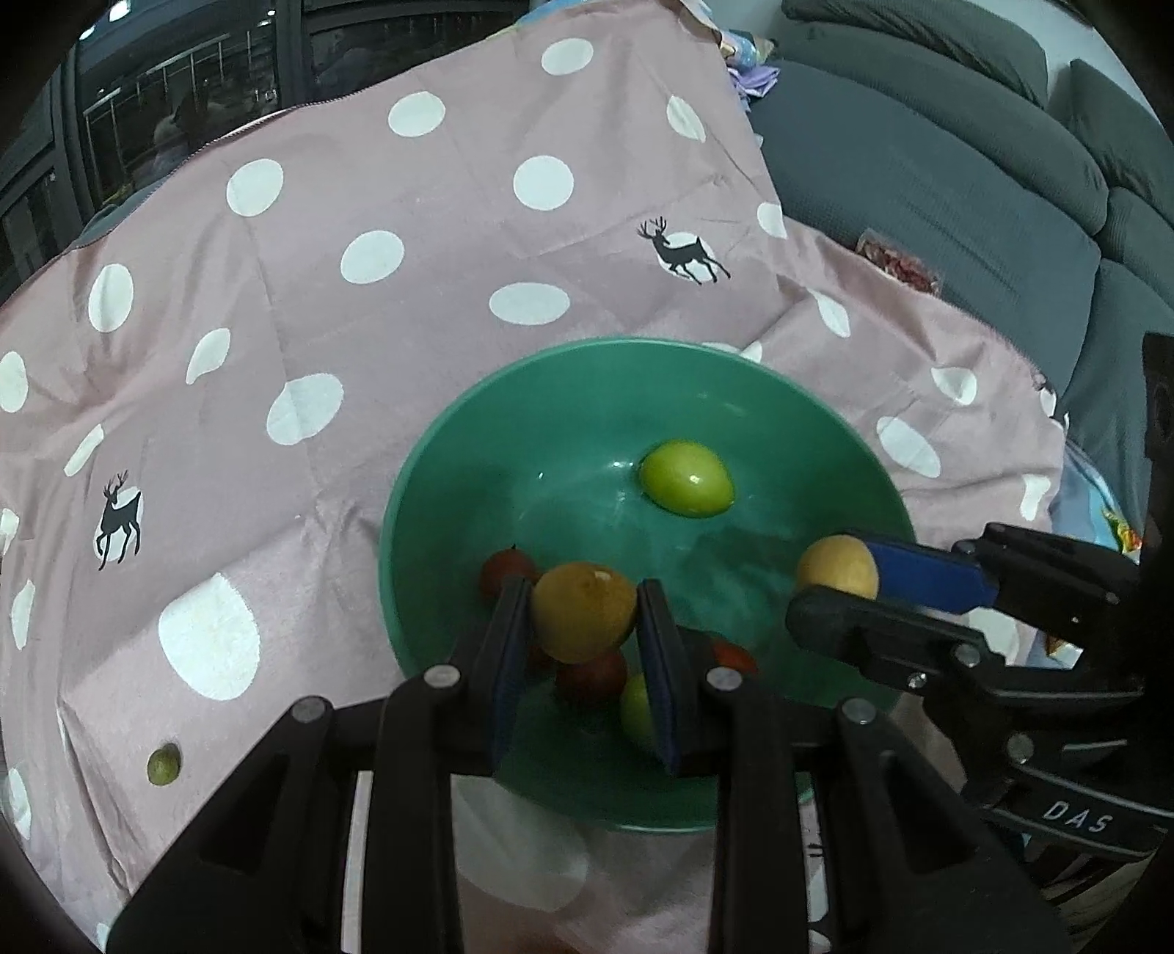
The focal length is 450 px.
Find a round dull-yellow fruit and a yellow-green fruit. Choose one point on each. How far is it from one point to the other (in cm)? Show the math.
Round dull-yellow fruit: at (841, 564), depth ~ 10.3 cm
Yellow-green fruit: at (580, 604), depth ~ 10.4 cm
Gap across the image ~ 6.9 cm
Depth gap = 10.4 - 10.3 = 0.1 cm
Distance = sqrt(gap across the image**2 + depth gap**2) = sqrt(6.9**2 + 0.1**2) = 6.9 cm
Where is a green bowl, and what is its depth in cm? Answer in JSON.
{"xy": [532, 459], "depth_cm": 22.7}
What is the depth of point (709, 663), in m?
0.08
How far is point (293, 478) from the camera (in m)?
0.24
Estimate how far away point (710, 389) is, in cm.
22.3
